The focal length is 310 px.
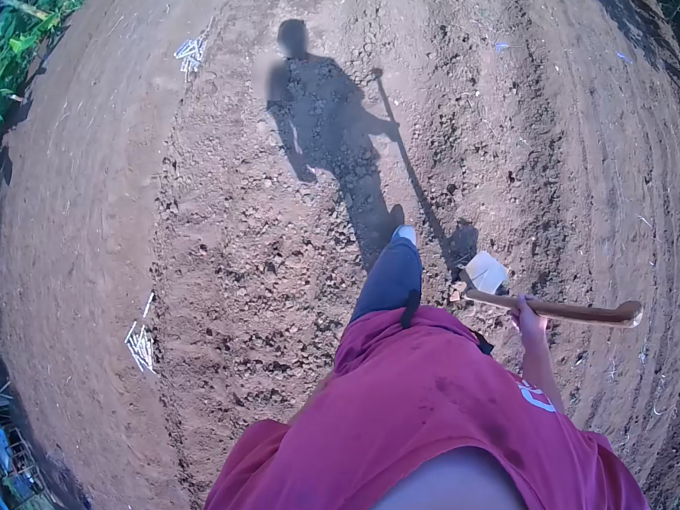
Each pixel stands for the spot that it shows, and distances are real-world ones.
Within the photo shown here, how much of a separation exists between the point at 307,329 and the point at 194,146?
115.9cm

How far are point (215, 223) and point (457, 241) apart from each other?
4.043 ft

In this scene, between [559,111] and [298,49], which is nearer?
[559,111]

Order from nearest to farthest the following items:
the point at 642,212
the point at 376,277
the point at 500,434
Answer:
1. the point at 500,434
2. the point at 376,277
3. the point at 642,212

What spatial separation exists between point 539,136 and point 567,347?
3.686 ft

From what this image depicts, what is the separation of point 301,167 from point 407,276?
0.96 m

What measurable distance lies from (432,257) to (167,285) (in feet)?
4.48

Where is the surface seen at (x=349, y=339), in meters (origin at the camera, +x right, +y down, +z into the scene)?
(0.016, 0.160, 0.566)

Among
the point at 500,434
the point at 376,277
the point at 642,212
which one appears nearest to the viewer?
the point at 500,434

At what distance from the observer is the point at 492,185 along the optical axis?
1.32 meters

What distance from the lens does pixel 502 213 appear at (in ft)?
4.40

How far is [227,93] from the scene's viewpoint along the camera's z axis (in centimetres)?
152.6

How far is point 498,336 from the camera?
4.365ft

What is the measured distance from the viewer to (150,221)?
5.437 feet

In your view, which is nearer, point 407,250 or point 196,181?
point 407,250

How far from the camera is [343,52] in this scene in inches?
55.64

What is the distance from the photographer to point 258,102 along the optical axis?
1.49 m

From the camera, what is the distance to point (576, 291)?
1166 mm

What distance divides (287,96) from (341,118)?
0.34 metres

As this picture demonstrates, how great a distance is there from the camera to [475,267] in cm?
116.5

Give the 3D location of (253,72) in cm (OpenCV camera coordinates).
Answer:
(-55.1, -108.2, 153.9)

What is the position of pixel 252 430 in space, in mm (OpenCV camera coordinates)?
(-138, 254, 385)

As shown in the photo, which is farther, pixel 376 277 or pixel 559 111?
pixel 559 111
